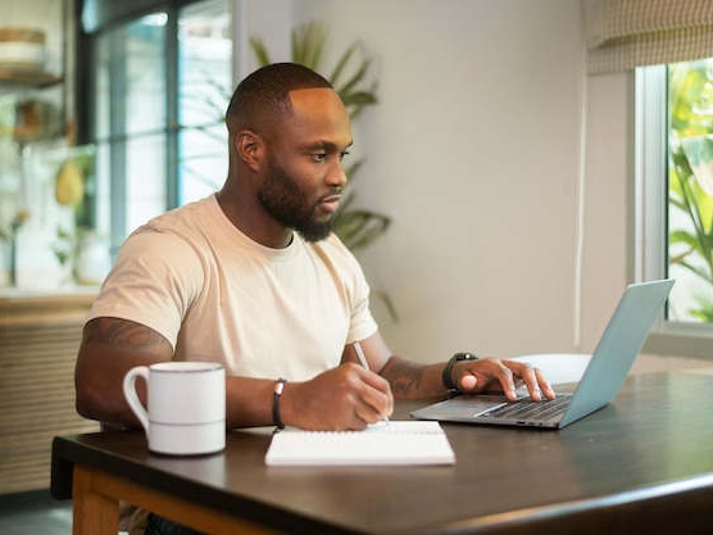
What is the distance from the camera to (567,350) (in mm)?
3438

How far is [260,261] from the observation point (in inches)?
81.9

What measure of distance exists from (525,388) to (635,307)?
1.42 ft

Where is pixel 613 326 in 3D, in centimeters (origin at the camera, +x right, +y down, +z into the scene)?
(37, 9, 163)

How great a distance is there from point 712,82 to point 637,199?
382 millimetres

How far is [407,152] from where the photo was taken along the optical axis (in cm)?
412

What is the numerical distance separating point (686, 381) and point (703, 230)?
1021mm

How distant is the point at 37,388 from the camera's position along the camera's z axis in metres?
3.79

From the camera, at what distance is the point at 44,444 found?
3.82 meters

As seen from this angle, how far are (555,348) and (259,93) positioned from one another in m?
1.66

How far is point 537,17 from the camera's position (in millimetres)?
3526

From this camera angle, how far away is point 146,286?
1.82 meters

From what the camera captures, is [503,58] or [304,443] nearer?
[304,443]

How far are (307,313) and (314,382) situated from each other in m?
0.58

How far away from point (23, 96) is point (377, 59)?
1320 millimetres

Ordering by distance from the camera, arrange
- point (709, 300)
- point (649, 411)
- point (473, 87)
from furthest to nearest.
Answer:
point (473, 87) → point (709, 300) → point (649, 411)

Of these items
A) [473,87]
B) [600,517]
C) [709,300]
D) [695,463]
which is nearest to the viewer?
[600,517]

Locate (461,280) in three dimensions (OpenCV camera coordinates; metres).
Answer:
(0.36, 0.04, 3.87)

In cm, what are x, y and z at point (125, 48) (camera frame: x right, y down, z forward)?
(-84, -79, 406)

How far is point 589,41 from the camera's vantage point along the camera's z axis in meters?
3.27

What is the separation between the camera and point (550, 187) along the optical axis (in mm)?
3483

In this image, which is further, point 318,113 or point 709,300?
point 709,300

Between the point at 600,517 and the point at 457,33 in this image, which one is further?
the point at 457,33
